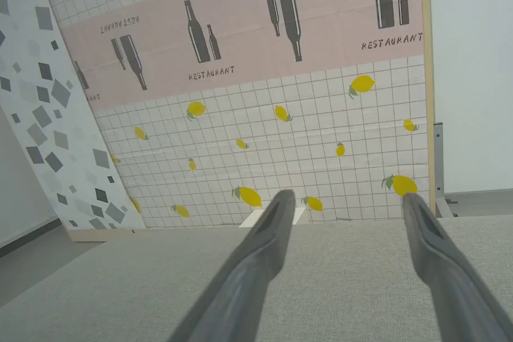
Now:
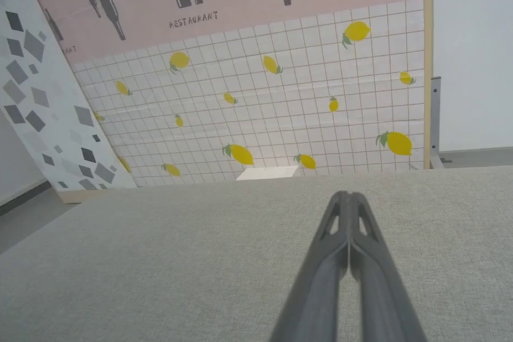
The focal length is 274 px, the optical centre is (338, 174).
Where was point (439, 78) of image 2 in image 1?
[441, 124]
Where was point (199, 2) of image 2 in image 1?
[217, 58]
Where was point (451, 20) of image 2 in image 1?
[450, 72]
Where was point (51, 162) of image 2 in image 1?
[64, 202]
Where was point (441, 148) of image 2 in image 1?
[447, 190]
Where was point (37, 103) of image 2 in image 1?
[57, 145]
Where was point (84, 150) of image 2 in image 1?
[97, 191]
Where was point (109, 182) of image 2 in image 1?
[119, 222]
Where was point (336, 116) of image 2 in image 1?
[342, 160]
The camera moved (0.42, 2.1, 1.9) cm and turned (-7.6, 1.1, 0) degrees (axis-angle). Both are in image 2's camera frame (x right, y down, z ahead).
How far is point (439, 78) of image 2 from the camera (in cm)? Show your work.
Match in image 1: (441, 124)
Lens distortion: small
Without the rotation = (441, 124) rotated by (7.6, -1.1, 0) degrees = (438, 86)
Parallax in y = 86 - 78 = 8 px, too small to triangulate
Depth ~ 95.2 cm
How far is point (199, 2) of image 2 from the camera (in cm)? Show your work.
Match in image 1: (217, 58)
Lens distortion: small
Without the rotation = (217, 58) rotated by (7.6, -1.1, 0) degrees = (202, 11)
Parallax in y = 11 - 2 = 9 px, too small to triangulate
Depth ~ 79.6 cm
